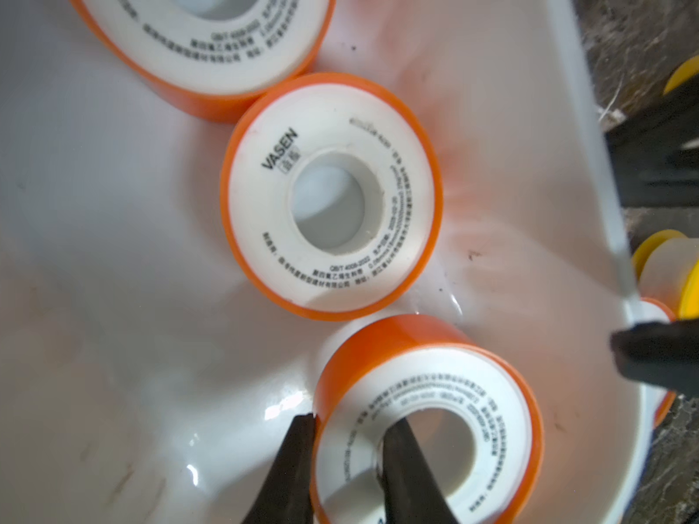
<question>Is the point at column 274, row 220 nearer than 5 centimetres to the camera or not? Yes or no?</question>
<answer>no</answer>
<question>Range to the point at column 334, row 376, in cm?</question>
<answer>8.9 centimetres or so.</answer>
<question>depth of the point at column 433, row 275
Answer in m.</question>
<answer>The camera is 0.130 metres from the point at column 433, row 275.</answer>
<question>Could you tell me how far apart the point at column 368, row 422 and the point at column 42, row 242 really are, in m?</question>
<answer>Just about 0.118 metres.</answer>
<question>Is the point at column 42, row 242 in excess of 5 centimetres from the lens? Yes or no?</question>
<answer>yes</answer>
